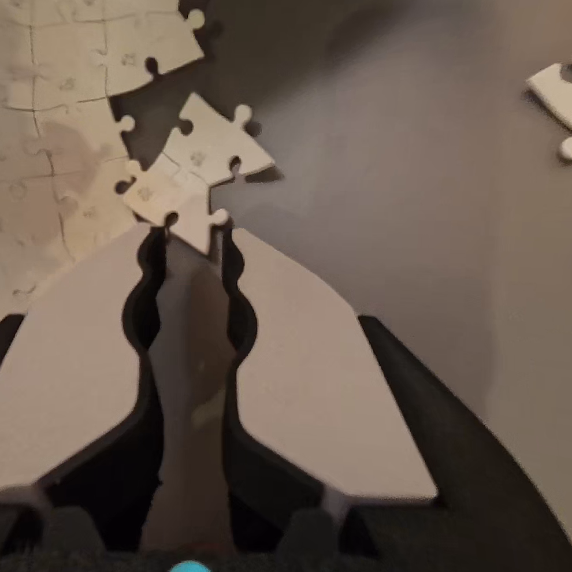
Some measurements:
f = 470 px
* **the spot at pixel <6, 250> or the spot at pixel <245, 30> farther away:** the spot at pixel <245, 30>
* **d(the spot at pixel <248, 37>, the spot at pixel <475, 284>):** 11.0 cm
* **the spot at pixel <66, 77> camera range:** 14.7 cm
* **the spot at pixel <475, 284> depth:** 13.9 cm
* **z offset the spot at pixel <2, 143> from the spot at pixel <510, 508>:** 7.1 cm
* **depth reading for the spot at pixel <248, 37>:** 16.2 cm
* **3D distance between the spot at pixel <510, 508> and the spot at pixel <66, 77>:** 16.5 cm
